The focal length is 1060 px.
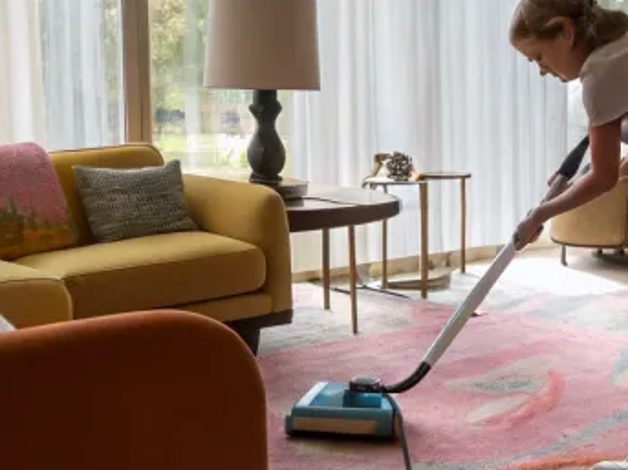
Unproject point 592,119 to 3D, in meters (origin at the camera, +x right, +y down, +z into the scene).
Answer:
(0.62, -0.26, 2.31)

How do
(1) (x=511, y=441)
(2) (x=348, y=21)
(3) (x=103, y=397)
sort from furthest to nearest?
(2) (x=348, y=21)
(1) (x=511, y=441)
(3) (x=103, y=397)

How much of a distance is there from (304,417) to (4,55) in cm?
201

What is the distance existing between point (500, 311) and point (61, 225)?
170 centimetres

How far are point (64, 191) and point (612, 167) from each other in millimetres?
2071

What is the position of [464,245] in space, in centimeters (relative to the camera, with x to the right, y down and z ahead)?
(71, 5, 497)

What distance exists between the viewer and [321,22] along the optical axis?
470cm

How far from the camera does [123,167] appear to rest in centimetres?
389

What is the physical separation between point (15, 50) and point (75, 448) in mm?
2781

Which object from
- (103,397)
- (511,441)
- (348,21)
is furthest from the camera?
(348,21)

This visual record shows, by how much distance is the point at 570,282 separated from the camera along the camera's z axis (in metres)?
4.73

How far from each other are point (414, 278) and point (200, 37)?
56.7 inches

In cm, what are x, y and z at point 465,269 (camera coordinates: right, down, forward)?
(74, 17, 517)

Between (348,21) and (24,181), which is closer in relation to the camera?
(24,181)

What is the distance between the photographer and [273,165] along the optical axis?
3.90 meters

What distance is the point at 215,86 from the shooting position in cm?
371

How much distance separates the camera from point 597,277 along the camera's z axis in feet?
15.9

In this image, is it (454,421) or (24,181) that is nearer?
(454,421)

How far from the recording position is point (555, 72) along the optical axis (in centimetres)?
242

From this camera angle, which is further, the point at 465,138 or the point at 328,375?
the point at 465,138

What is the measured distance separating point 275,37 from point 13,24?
1.04 meters

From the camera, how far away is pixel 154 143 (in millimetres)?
4612

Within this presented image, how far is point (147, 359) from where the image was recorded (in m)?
1.63
